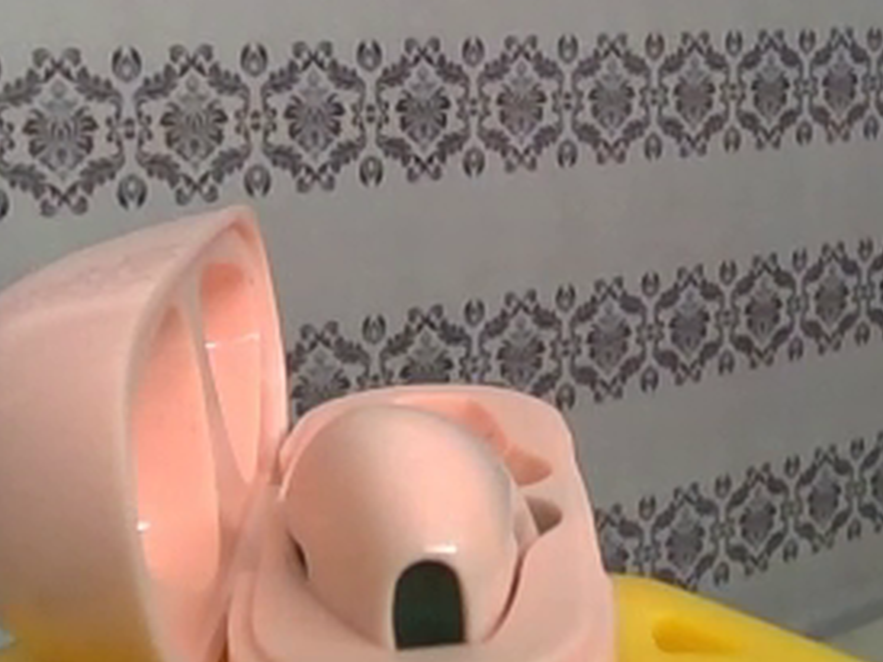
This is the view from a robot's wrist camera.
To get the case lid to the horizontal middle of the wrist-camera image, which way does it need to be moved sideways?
Right.

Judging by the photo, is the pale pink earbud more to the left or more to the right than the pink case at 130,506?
Right.

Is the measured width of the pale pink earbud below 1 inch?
Yes.

